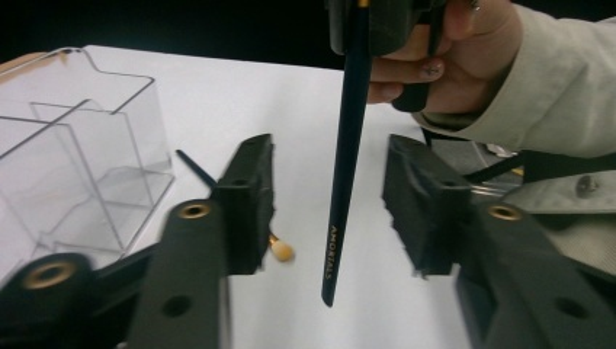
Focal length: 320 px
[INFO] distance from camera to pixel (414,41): 17.1 cm
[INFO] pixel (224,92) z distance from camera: 40.6 cm
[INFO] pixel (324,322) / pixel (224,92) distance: 31.8 cm
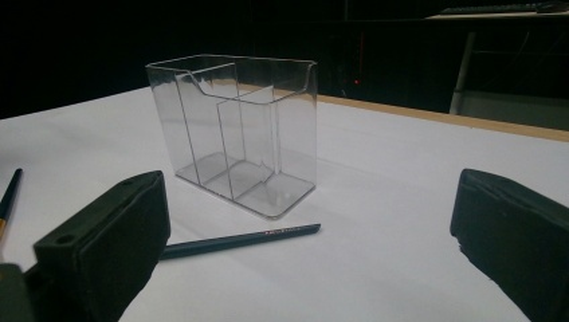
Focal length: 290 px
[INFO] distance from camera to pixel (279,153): 19.0 cm
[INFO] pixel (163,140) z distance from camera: 36.1 cm
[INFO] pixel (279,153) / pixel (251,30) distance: 149.4 cm
